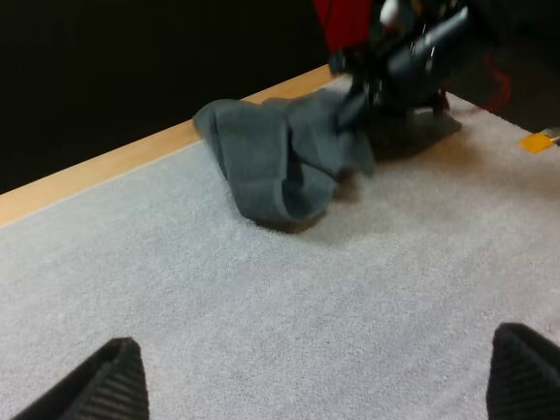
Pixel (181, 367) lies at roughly 48.3 centimeters from the camera.
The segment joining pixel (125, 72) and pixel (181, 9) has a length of 13.6 centimeters.
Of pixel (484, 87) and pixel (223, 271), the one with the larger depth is pixel (484, 87).
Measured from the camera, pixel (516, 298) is 53.1 centimeters away.
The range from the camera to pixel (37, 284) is 55.7 centimeters.
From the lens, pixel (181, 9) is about 85.2 centimeters away.
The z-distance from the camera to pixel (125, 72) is 78.9 centimeters.
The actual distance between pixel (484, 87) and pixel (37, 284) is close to 62.8 centimeters.
